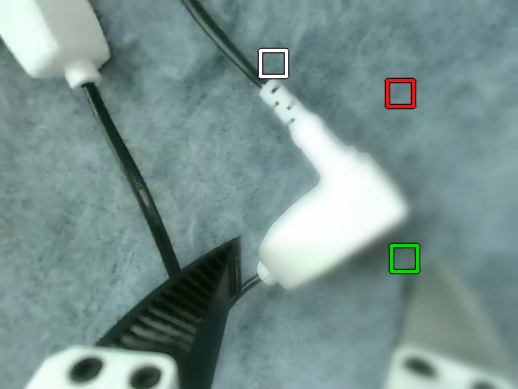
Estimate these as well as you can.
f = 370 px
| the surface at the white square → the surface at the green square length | 8.4 centimeters |
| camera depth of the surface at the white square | 12.5 centimeters |
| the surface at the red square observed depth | 11.9 centimeters |
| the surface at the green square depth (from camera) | 13.6 centimeters |
